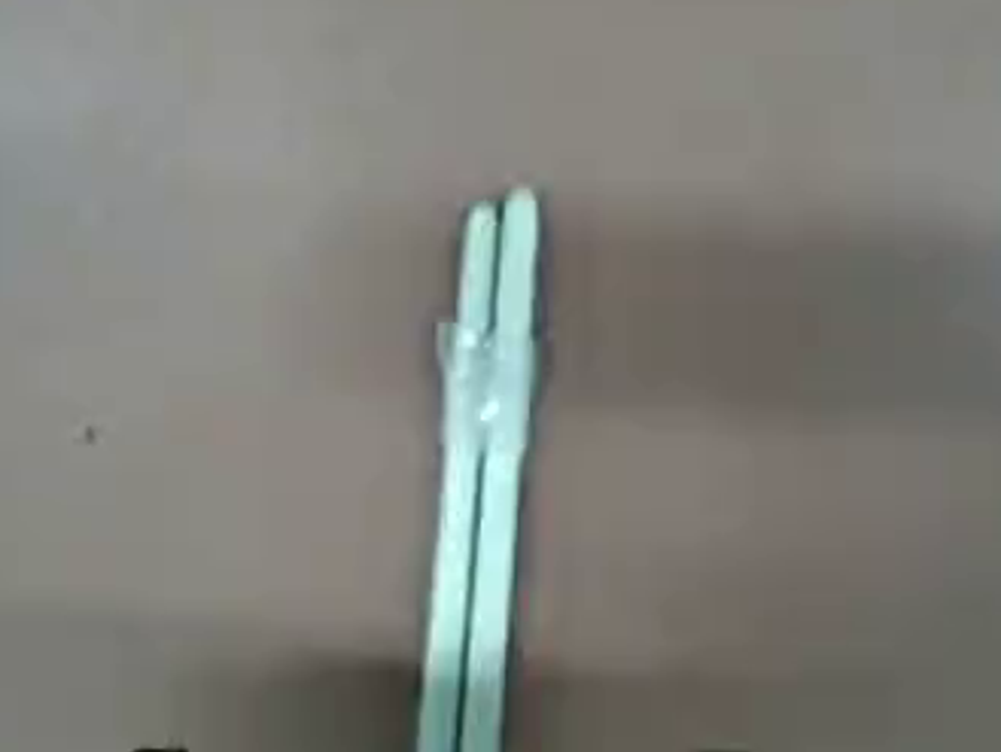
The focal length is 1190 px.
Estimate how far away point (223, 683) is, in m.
0.196
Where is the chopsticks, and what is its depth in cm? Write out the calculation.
Location: (479, 613)
Edges: (423, 655), (511, 662)
Size in pixels = √((511 - 423)² + (662 - 655)²) = 88 px
Physical size ≈ 1.4 cm
Distance = focal length × physical size / size in pixels = 1190 × 1.4 / 88 = 18.9 cm
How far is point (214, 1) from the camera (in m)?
0.180
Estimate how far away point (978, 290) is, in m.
0.185
